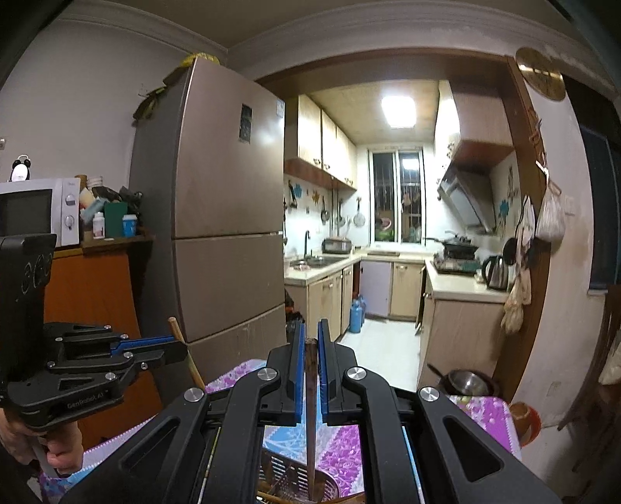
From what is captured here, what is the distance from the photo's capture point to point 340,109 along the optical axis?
2.009 meters

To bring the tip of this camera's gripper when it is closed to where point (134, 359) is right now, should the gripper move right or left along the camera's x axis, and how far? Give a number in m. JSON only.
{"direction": "left", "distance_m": 0.116}

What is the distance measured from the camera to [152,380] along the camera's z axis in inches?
30.72

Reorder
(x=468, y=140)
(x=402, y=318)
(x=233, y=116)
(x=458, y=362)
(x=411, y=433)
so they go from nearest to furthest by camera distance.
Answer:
(x=411, y=433)
(x=233, y=116)
(x=468, y=140)
(x=458, y=362)
(x=402, y=318)

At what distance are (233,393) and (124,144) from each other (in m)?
1.388

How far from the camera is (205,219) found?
73.8cm

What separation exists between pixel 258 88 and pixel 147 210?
0.709 m

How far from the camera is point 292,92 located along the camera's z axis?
4.372ft

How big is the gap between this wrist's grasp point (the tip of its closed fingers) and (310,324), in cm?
156.8

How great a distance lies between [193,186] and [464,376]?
1.636 meters

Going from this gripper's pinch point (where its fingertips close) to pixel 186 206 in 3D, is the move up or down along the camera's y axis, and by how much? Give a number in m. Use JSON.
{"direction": "up", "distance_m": 0.219}

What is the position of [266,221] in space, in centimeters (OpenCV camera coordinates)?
(-18.3, -18.5, 101.0)

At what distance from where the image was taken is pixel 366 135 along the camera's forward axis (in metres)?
2.708

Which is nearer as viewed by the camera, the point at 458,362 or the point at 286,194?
the point at 458,362

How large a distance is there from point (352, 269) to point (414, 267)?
73.0cm

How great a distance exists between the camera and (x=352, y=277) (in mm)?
2624

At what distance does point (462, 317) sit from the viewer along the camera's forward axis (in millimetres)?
1137

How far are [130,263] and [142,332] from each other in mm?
356

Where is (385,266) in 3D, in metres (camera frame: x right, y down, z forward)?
(0.902, 0.032, 2.714)

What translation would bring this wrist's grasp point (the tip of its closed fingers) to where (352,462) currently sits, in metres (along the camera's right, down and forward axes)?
(0.078, 0.319, 0.185)

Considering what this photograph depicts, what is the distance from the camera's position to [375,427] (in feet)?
0.179

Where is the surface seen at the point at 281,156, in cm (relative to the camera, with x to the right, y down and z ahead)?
(-13.0, -51.3, 105.1)

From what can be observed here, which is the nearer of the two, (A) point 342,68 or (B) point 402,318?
(A) point 342,68

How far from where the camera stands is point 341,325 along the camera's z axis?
2.274 m

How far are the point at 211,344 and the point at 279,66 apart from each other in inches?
62.44

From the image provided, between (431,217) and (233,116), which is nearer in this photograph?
(233,116)

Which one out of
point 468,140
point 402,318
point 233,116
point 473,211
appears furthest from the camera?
point 402,318
